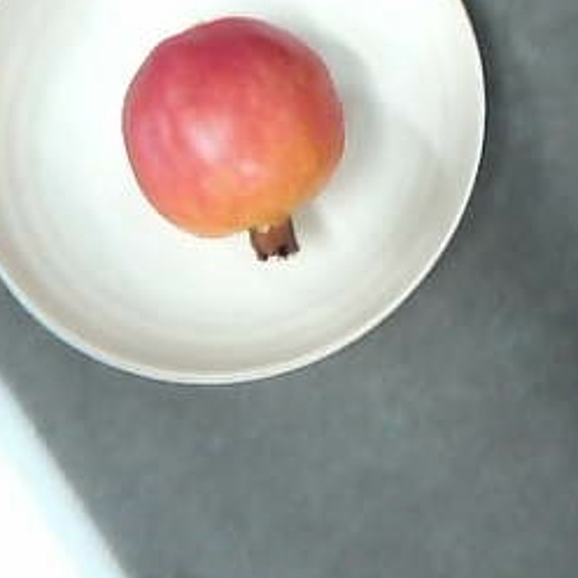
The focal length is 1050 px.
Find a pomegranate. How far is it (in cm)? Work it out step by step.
Pixel: (231, 122)
Opposite edges: (184, 229), (279, 29)
Size in pixels = √((279 - 184)² + (229 - 29)²) = 221 px
Real size ≈ 7.8 cm
Distance = focal length × real size / size in pixels = 1050 × 7.8 / 221 = 37.1 cm
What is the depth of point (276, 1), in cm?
43.4
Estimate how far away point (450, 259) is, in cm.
40.4
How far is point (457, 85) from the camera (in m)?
0.40
